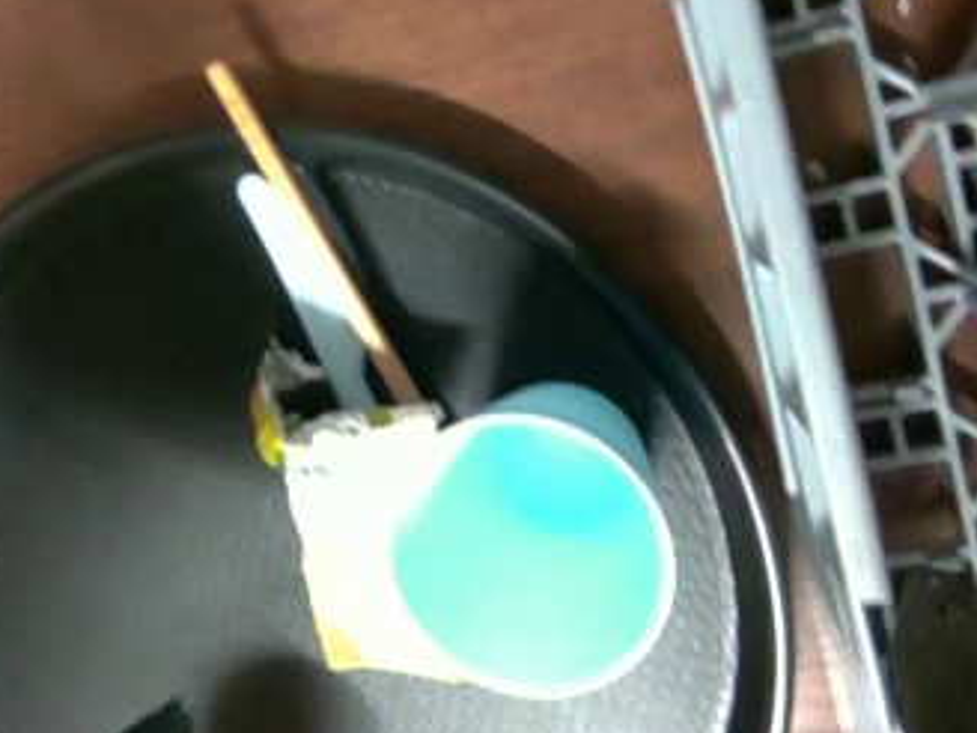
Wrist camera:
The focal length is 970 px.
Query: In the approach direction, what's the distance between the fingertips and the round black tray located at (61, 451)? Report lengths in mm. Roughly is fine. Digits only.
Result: 256
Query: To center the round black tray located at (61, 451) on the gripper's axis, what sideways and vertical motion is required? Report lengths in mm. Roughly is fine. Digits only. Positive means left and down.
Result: (+138, +145)
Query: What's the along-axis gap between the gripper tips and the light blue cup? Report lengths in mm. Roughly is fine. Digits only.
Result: 186
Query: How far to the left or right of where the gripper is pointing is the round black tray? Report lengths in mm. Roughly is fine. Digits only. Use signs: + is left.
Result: +138
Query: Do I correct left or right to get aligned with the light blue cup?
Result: right
